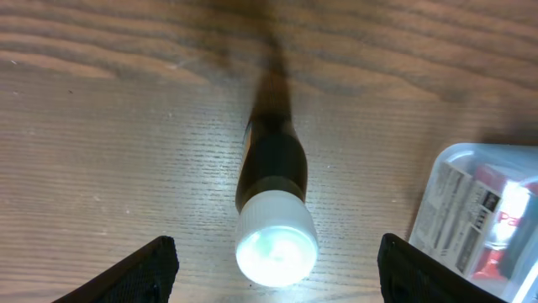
The TCP must translate sideways to align with the container at (475, 232), by 13 centimeters right.
For the fingertips to be even with the container at (475, 232), the arm must advance 6 centimeters.
